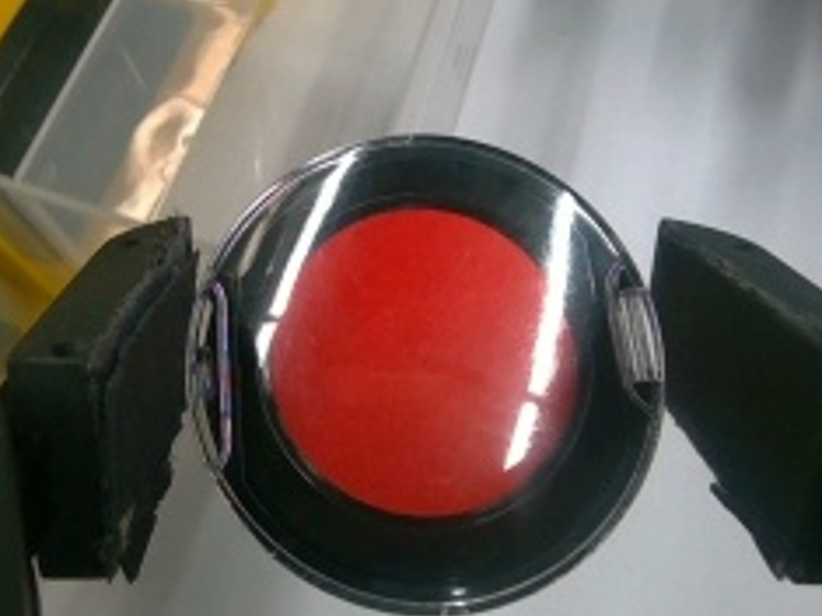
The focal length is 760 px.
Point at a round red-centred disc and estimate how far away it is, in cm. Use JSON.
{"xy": [421, 362], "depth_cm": 8.3}
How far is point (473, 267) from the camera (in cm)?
8.6
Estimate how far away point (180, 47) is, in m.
0.223
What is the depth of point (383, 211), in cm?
8.8
